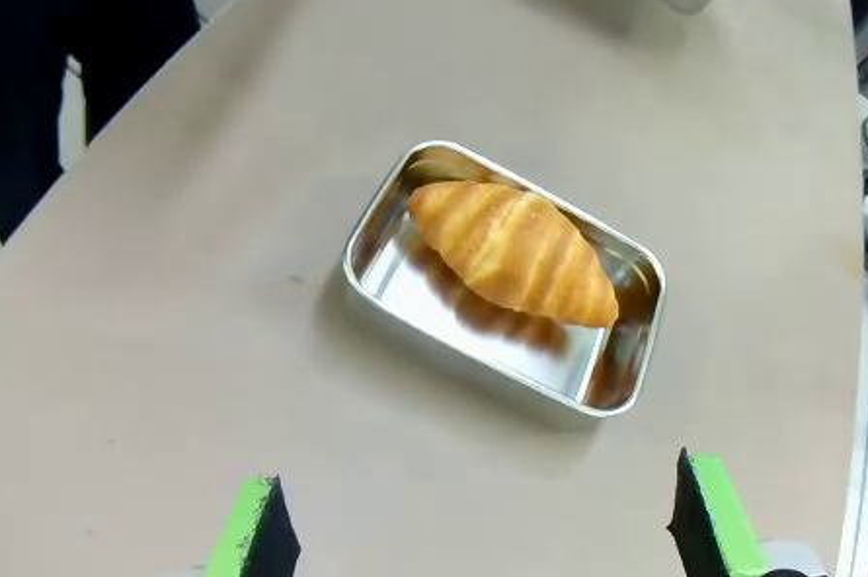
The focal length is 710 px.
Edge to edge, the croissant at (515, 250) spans 7.2 cm.
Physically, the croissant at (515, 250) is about 12.0 cm in length.
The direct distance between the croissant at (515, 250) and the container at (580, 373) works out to 9.5 cm.
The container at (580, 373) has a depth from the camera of 45.2 cm.
